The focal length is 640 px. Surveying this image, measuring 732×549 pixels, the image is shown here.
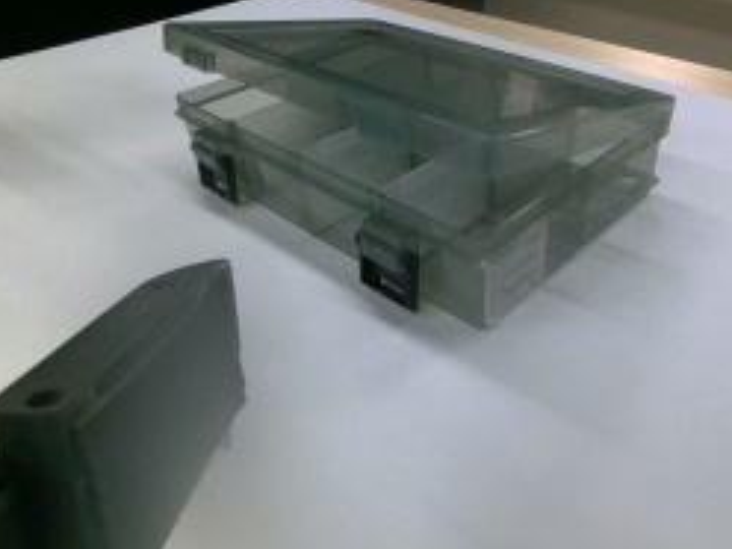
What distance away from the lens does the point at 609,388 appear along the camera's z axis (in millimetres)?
198

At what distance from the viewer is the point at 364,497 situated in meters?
0.182

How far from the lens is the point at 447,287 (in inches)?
8.78

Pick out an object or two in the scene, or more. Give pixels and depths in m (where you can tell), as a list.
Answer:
- small pale label (515, 264): 0.216 m
- box (435, 149)

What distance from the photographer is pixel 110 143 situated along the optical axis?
0.387 metres

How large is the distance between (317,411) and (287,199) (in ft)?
0.359

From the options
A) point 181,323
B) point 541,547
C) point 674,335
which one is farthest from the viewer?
point 674,335

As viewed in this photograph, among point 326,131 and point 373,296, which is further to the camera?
point 326,131

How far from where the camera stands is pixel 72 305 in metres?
0.270

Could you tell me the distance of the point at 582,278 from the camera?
0.794 feet

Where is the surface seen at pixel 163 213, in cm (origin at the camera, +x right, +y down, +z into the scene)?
(-9.3, -2.9, 31.8)

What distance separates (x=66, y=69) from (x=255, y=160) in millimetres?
295

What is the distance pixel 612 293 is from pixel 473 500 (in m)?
0.101

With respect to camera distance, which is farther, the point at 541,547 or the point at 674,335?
the point at 674,335

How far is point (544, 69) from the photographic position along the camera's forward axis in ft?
0.998

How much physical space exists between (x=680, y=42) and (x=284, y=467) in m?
1.531

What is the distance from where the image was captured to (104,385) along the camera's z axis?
68mm

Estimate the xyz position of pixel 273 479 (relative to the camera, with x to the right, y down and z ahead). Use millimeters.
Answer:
(-25, 58, 192)
